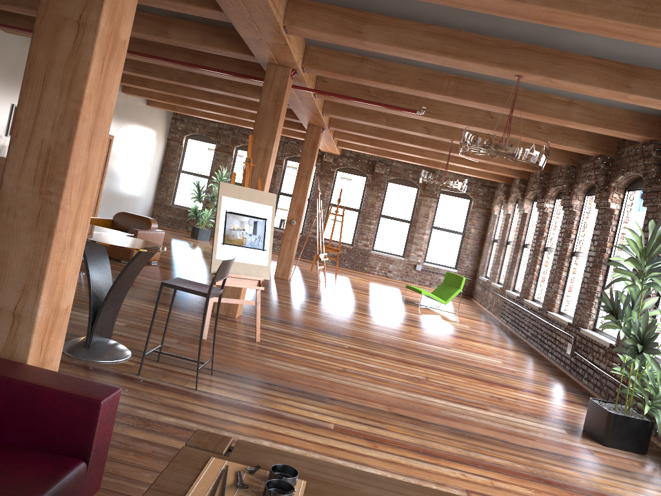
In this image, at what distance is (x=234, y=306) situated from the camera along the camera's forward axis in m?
6.88

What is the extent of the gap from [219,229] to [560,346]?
5586 mm

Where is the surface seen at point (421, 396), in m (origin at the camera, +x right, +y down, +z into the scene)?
(0.85, 1.64, 5.35)

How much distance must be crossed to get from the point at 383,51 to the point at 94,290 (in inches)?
133

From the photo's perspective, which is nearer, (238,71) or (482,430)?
(482,430)

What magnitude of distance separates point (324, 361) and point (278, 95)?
316 centimetres

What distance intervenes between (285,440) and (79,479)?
5.64 ft

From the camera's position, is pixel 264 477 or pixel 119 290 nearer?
pixel 264 477

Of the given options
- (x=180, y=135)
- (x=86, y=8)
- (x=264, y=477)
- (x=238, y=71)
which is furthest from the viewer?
(x=180, y=135)

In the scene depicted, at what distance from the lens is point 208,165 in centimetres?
1649

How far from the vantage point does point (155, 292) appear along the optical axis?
738cm

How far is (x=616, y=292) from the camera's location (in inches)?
211

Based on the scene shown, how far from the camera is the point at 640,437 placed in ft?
16.7

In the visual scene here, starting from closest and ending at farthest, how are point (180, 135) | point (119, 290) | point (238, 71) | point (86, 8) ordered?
point (86, 8) → point (119, 290) → point (238, 71) → point (180, 135)

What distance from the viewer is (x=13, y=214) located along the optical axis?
2.49 m

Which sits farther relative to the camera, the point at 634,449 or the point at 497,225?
the point at 497,225

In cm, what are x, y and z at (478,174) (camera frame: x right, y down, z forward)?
(360, -114, 1390)

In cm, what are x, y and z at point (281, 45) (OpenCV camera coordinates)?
(-51, -183, 595)

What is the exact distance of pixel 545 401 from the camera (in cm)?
623

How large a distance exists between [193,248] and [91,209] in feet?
34.4

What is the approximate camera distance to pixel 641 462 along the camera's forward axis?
4859 millimetres

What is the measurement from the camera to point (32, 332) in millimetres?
2482

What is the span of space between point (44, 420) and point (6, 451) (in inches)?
6.2
